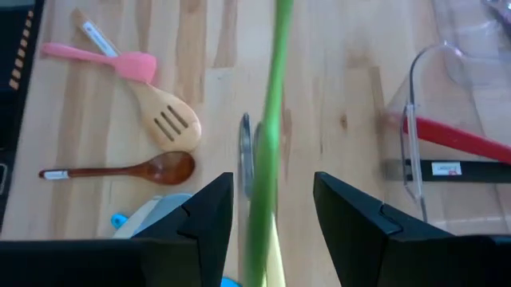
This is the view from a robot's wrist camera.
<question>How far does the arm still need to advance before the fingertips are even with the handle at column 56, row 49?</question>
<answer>~314 mm.</answer>
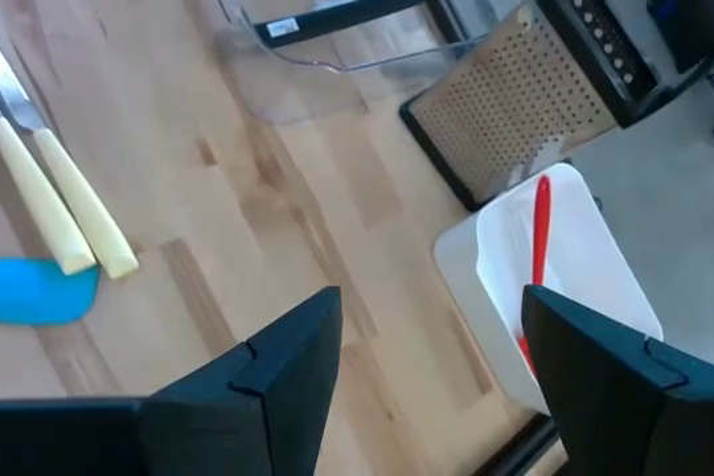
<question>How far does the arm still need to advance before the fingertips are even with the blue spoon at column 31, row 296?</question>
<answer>~132 mm.</answer>
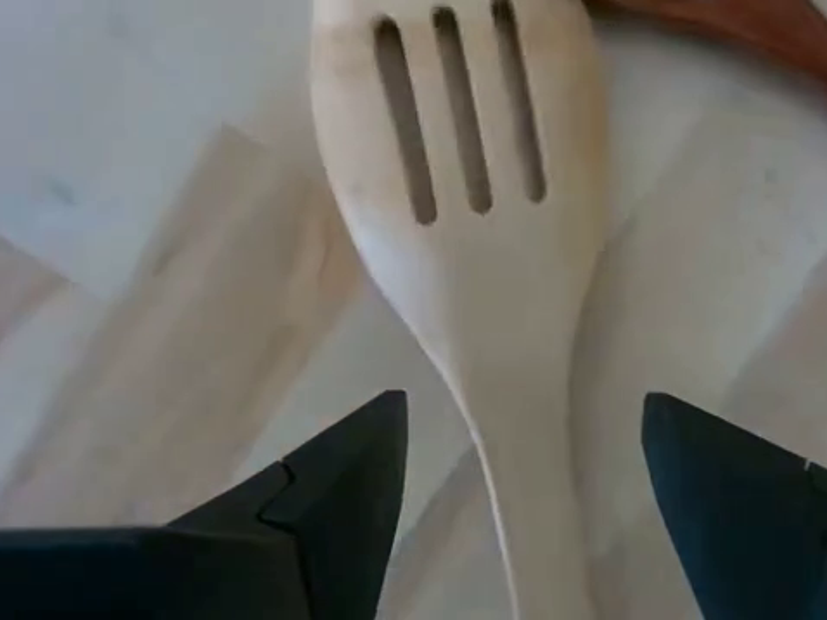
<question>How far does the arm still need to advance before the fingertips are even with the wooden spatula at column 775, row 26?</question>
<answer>~39 mm.</answer>
